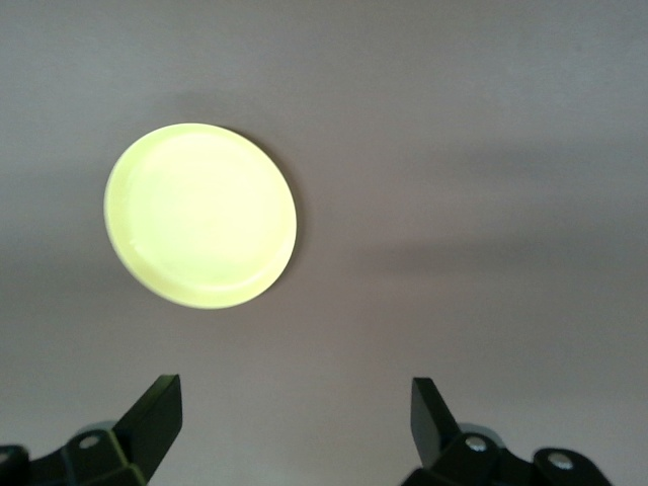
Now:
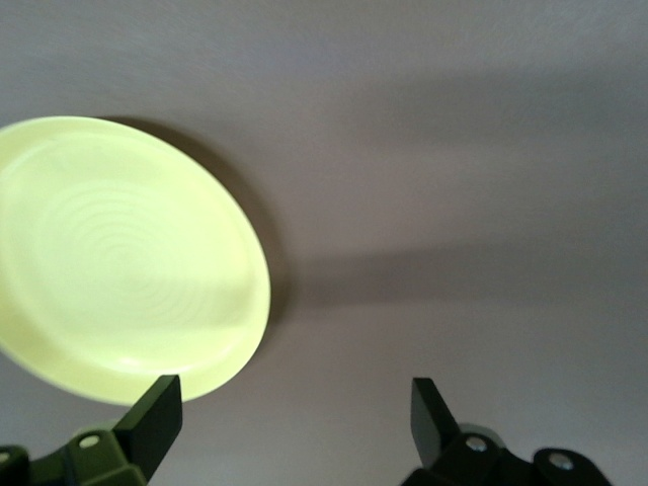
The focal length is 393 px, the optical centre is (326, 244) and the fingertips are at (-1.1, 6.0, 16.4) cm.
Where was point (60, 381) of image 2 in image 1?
[150, 285]
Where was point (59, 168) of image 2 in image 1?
[179, 153]
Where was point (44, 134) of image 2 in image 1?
[174, 133]
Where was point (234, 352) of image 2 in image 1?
[263, 276]
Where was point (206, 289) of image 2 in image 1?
[253, 234]
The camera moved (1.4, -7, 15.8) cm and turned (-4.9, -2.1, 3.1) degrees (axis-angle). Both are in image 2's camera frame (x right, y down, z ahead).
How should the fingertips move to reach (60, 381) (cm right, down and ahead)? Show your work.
Match in image 1: (150, 285)
Lens distortion: small
Without the rotation = (150, 285) rotated by (4.9, 2.1, -3.1) degrees = (170, 260)
Shift in y = 260 - 381 = -121 px
Pixels from centre = 260 - 244 = 16 px
Depth = (focal length · move down - pixels from centre · move ahead) / shift = (393 · (-7) - 16 · 15.8) / (-121) = (-2751 - 252.8) / (-121) = -3003.8 / (-121) = 24.8 cm
Right of the camera ≈ -17.0 cm
Down from the camera ≈ 8.7 cm
Offset = (right, down, depth) - fingertips = (-17.0, 8.7, 24.8) - (-1.1, 6.0, 16.4) = (-15.9, 2.7, 8.4) cm
Would the fingertips close on that exact spot? no
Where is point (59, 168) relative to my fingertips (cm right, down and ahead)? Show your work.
Match in image 1: (179, 153)
Lens distortion: small
Without the rotation = (179, 153) rotated by (4.9, 2.1, -3.1) degrees = (186, 126)
Shift in x = 186 - 59 = 127 px
Pixels from centre = 186 - 326 = -140 px
Depth = (focal length · move right - pixels from centre · move ahead) / shift = (393 · 1.4 - (-140) · 15.8) / 127 = (550.2 - (-2212)) / 127 = 2762.2 / 127 = 21.7 cm
Right of the camera ≈ -15.0 cm
Down from the camera ≈ -4.3 cm
Offset = (right, down, depth) - fingertips = (-15.0, -4.3, 21.7) - (-1.1, 6.0, 16.4) = (-13.9, -10.3, 5.3) cm
Would the fingertips close on that exact spot? no
